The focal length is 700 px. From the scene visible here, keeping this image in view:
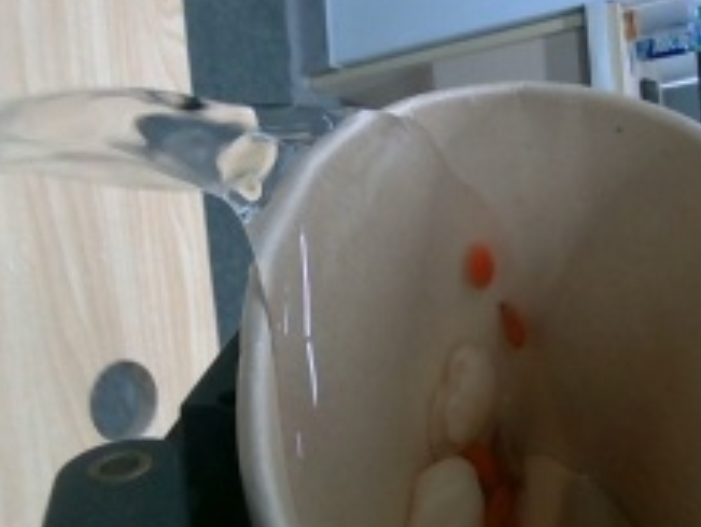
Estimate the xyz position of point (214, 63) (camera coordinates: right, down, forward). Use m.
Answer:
(-0.260, -0.397, 1.463)

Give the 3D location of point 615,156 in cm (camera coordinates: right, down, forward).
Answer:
(3.8, -1.5, 9.7)

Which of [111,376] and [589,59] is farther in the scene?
[589,59]

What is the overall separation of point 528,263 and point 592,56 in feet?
4.519

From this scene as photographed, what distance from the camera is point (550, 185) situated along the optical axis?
10.6 cm

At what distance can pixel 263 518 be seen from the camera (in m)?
0.066

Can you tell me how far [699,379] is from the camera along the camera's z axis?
0.303ft

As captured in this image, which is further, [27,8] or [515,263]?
[27,8]

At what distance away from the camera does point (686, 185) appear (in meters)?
0.090

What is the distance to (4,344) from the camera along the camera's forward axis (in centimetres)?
39.1

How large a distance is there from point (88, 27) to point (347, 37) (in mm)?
1277

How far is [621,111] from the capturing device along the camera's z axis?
92mm

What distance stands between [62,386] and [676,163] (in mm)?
392

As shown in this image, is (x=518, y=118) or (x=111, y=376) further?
(x=111, y=376)

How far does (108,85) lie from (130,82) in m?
0.018

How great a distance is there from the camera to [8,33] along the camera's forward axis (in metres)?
0.410

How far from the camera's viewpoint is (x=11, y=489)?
38.6 cm
